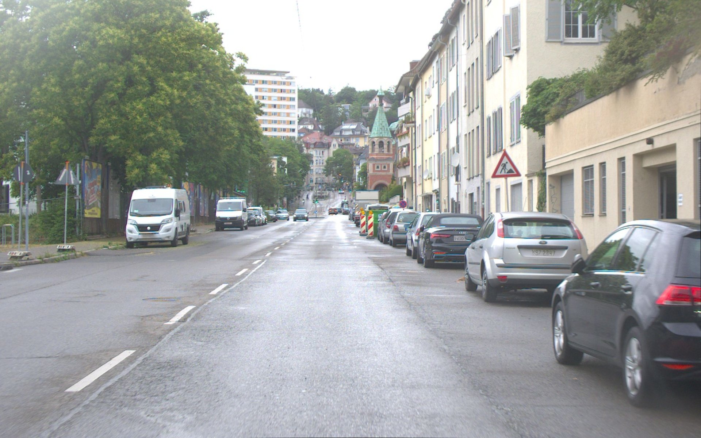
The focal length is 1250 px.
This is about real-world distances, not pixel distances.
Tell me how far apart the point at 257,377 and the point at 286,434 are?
2782 millimetres

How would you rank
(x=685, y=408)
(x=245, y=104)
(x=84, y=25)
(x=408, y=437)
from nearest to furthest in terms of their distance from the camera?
(x=408, y=437) → (x=685, y=408) → (x=84, y=25) → (x=245, y=104)

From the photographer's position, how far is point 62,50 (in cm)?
6099

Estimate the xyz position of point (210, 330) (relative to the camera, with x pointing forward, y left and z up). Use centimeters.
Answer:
(1529, 168, -140)

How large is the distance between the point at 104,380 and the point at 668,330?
190 inches

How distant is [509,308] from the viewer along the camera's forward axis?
1953cm

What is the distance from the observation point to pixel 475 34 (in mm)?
68199

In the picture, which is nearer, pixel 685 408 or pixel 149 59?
pixel 685 408

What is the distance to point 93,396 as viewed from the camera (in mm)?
9942

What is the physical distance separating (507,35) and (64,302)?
125ft

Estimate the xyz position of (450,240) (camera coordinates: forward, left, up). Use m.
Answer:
(31.20, -2.55, -0.64)

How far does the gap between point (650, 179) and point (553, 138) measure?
16.3m

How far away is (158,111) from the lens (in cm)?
5523

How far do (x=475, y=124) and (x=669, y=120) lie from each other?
131 ft

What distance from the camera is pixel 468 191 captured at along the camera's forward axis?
72211 millimetres

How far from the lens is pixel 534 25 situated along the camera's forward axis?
153ft

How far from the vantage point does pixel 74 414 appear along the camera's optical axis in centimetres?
910

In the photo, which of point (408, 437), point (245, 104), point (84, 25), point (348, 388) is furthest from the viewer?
point (245, 104)

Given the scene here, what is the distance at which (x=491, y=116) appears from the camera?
2319 inches

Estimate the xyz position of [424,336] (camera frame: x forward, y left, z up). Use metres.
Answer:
(14.67, -0.89, -1.43)

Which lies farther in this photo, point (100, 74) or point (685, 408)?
point (100, 74)

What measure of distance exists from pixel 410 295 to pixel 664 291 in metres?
12.6

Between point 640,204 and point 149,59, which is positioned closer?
point 640,204
